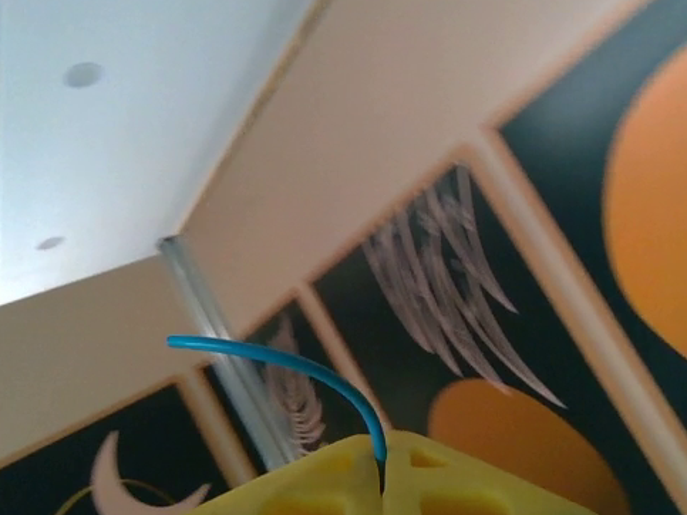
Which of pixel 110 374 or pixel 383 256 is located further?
pixel 110 374

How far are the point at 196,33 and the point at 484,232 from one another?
2.113m

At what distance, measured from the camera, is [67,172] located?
106.41 inches

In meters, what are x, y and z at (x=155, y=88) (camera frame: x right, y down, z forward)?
(-0.819, -0.738, 2.486)

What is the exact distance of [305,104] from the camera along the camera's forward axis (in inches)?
25.06

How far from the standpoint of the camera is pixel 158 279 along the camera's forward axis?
948mm

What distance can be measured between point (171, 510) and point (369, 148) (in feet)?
1.974

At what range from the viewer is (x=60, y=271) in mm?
3694

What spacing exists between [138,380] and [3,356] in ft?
0.600

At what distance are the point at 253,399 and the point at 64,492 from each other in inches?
11.39

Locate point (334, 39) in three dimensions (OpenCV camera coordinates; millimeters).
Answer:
(-8, -223, 573)

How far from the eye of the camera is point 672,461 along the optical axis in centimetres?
44.5

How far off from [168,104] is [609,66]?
2.550 m

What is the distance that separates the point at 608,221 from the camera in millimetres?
423

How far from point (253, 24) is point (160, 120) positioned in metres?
0.666

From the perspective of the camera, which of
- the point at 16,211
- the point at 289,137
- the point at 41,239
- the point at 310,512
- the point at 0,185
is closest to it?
the point at 310,512

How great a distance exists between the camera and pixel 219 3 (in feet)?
7.222

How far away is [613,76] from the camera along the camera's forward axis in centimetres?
38.8

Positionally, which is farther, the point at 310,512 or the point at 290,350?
the point at 290,350

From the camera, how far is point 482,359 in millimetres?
561

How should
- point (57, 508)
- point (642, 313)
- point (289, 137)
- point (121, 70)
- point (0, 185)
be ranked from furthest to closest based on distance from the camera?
point (0, 185) → point (121, 70) → point (57, 508) → point (289, 137) → point (642, 313)

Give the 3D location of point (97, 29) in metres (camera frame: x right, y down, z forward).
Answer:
(-0.853, -0.793, 1.975)

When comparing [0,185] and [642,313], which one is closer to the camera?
[642,313]
